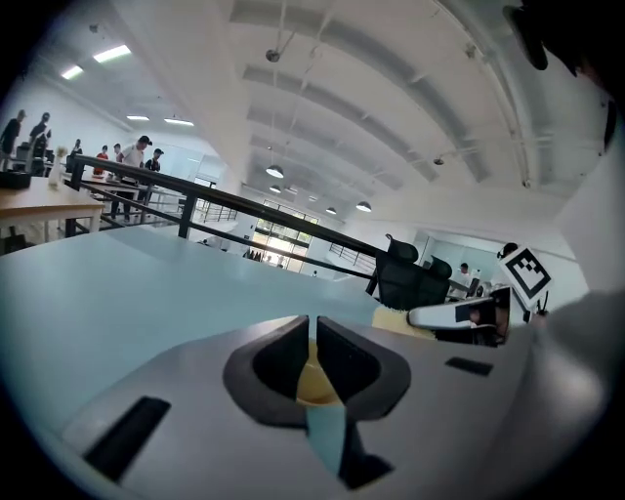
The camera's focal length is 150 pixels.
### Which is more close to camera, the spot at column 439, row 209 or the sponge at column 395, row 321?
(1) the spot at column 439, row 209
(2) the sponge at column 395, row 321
2

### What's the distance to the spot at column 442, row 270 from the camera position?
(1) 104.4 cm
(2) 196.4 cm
1

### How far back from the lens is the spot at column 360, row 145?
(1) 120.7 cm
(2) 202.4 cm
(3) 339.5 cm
3

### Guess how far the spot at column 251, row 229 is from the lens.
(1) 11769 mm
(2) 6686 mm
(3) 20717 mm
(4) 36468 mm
2

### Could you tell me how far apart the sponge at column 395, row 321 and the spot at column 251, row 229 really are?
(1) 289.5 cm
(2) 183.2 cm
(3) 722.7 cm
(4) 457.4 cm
3

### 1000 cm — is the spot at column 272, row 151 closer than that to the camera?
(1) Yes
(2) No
1

